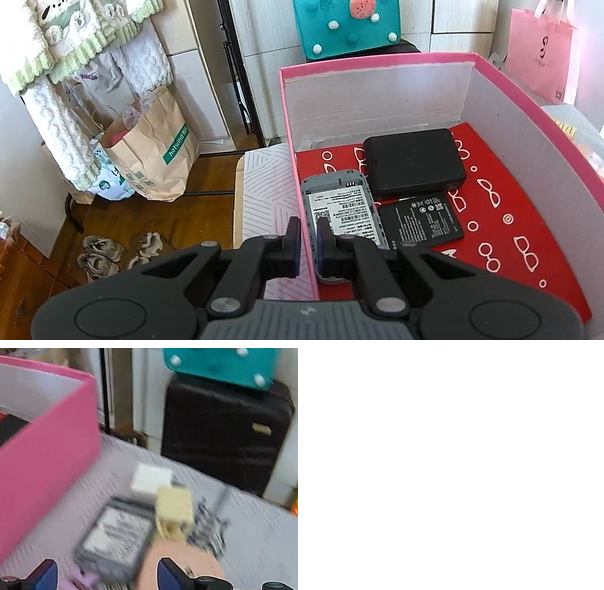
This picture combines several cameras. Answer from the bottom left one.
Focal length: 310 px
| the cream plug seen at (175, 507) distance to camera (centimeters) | 27.5 |
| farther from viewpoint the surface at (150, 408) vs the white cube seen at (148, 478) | surface at (150, 408) |
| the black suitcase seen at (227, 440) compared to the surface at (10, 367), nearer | surface at (10, 367) |
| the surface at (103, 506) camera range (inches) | 12.5 |
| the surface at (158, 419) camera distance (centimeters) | 122.7 |
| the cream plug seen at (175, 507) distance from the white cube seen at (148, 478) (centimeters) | 7.1 |
